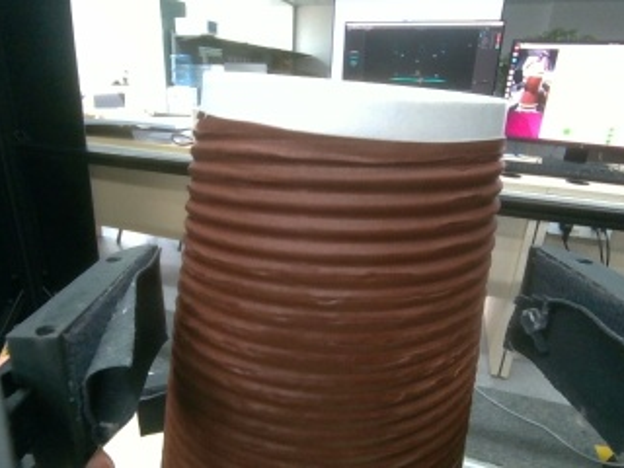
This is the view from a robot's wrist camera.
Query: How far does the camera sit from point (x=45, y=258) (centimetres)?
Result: 135.9 cm
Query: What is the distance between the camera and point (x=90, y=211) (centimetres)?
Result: 127.7 cm
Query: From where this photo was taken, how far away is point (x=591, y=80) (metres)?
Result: 1.482 m
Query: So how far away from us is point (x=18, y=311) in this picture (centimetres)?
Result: 134.4 cm
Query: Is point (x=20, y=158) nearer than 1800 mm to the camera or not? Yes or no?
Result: yes
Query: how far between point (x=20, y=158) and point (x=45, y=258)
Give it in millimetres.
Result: 327 mm
